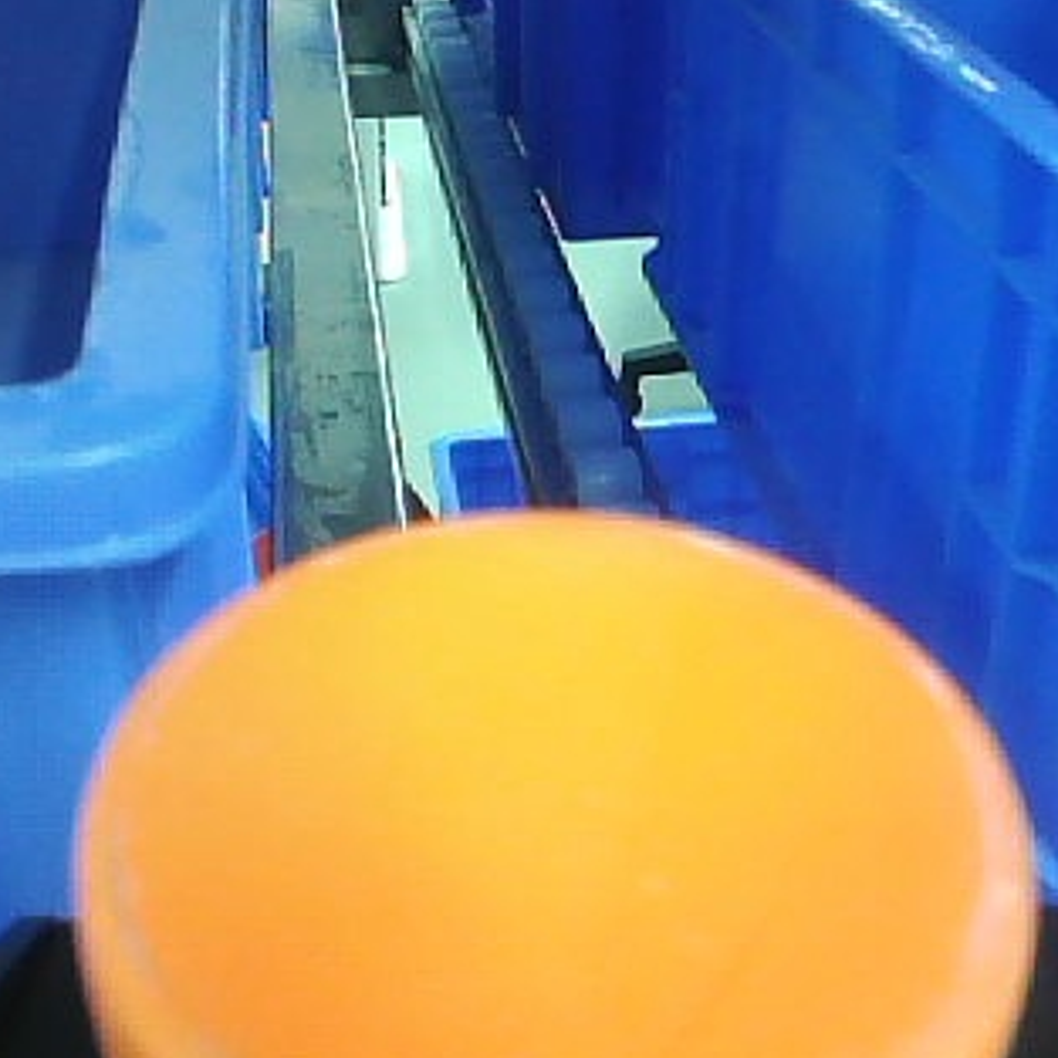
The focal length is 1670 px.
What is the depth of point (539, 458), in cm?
53.6
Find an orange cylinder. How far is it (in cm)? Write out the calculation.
Position in the image: (556, 873)
Opposite edges: (86, 971), (1025, 971)
Span in pixels = 1025 − 86 = 939 px
True span ≈ 4.4 cm
Depth = focal length × true span ÷ span in pixels = 1670 × 4.4 ÷ 939 = 7.8 cm
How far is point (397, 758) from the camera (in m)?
0.085
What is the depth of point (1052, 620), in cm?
31.8
